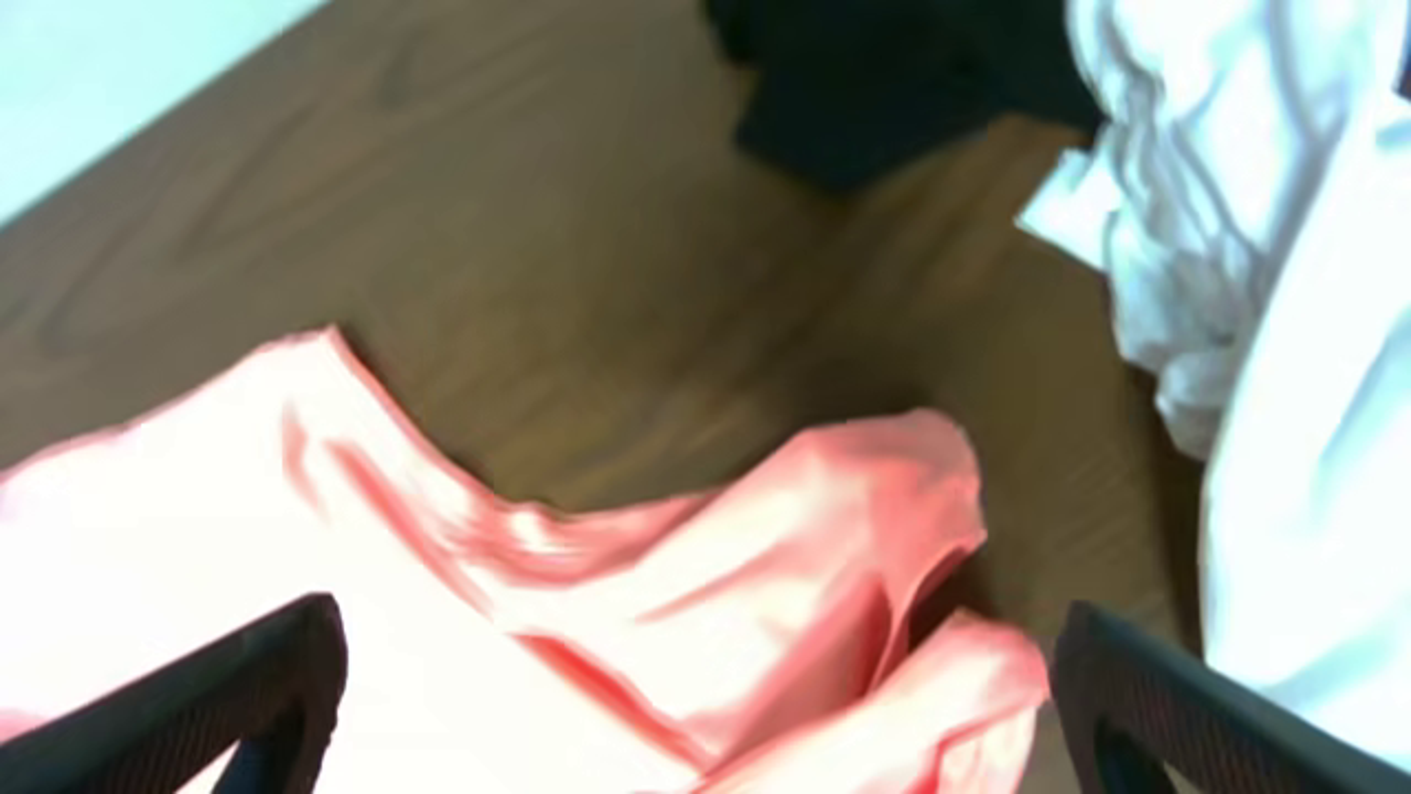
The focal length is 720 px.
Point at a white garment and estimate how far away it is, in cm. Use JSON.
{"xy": [1231, 80], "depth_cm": 20.4}
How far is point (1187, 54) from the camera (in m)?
0.21
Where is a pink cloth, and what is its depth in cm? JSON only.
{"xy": [653, 647], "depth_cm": 26.1}
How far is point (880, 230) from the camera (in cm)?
28.7
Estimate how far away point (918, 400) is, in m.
0.27
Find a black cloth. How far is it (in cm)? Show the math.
Position in the image: (889, 73)
Edge pixels: (755, 95), (1090, 95)
Size in the image = 1090 - 755 = 335 px
Real size: about 13.1 cm
Distance = focal length * real size / size in the image = 720 * 13.1 / 335 = 28.2 cm
